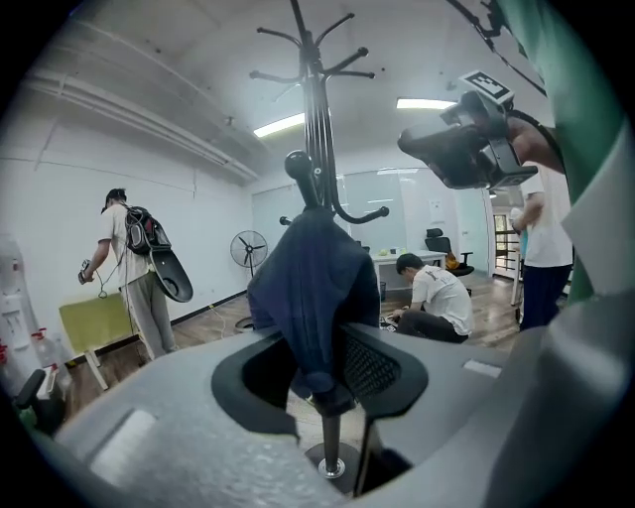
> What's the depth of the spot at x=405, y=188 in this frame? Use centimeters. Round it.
The spot at x=405, y=188 sits about 266 centimeters away.
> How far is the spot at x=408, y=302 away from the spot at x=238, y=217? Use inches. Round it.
My estimate is 151 inches.
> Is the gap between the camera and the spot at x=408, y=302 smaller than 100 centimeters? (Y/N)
N
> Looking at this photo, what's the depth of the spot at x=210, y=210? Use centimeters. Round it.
Roughly 247 centimeters.
